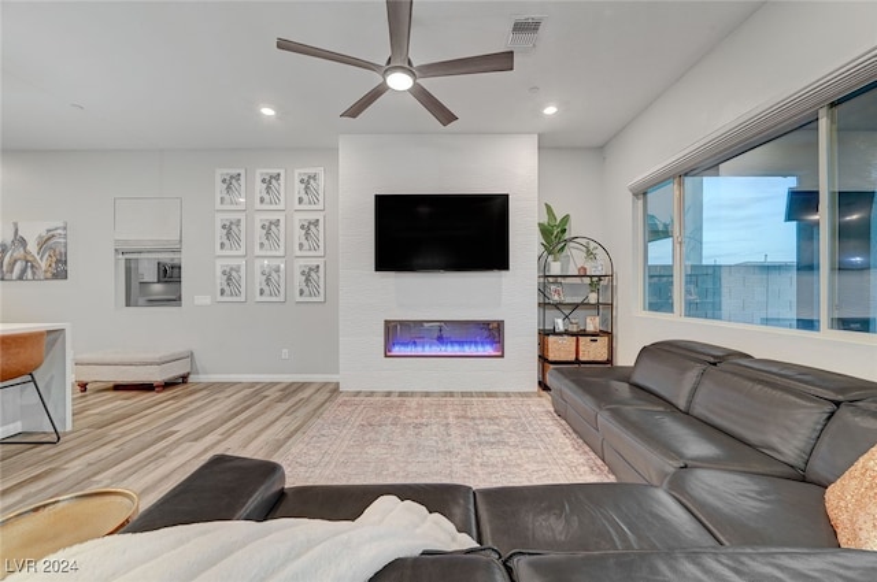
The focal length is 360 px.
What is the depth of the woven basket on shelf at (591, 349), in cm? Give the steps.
Edges: (577, 349), (609, 349)
True span ≈ 37.8 cm
Apparent span = 609 - 577 = 32 px
Distance = focal length × true span / apparent span = 360 × 37.8 / 32 = 425.2 cm
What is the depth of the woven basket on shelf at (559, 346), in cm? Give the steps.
Edges: (542, 348), (577, 348)
True span ≈ 39.8 cm
Apparent span = 577 - 542 = 35 px
Distance = focal length × true span / apparent span = 360 × 39.8 / 35 = 409.4 cm
